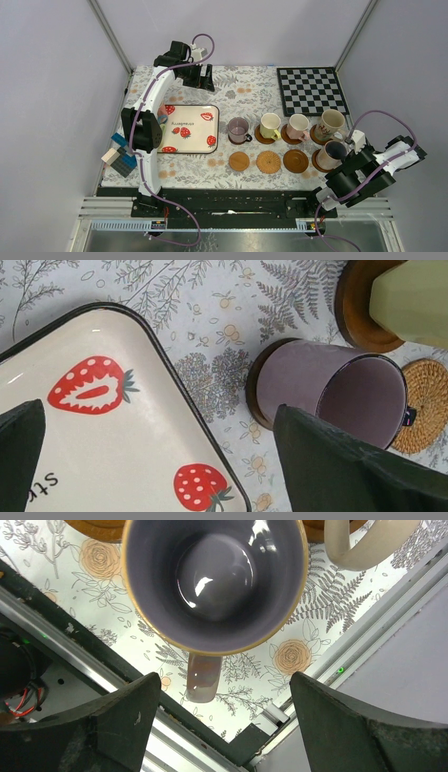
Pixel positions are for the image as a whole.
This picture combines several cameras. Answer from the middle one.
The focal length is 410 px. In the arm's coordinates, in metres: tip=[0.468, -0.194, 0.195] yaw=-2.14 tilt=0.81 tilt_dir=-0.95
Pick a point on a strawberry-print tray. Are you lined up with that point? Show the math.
Strawberry-print tray: at (141, 456)
Where the gripper would land if lowered straight down: (80, 360)
Gap right in the picture: about 0.050 m
Gap up in the picture: about -0.083 m
Picture right, in the arm's axes = (cos(yaw), sin(yaw)) = (cos(-2.14), sin(-2.14)) = (-0.539, -0.842)
Picture up, in the arm's axes = (-sin(yaw), cos(yaw)) = (0.842, -0.539)
Move = gap right * picture right + gap up * picture up = 0.050 * (-0.539, -0.842) + (-0.083) * (0.842, -0.539) = (-0.097, 0.003) m
New position = tip + move = (0.468, -0.194) + (-0.097, 0.003) = (0.371, -0.191) m
Distance to move = sqrt((-0.097)^2 + 0.003^2) = 0.097 m
Lined up (within 0.02 m)? 0.097 >= 0.02, so no
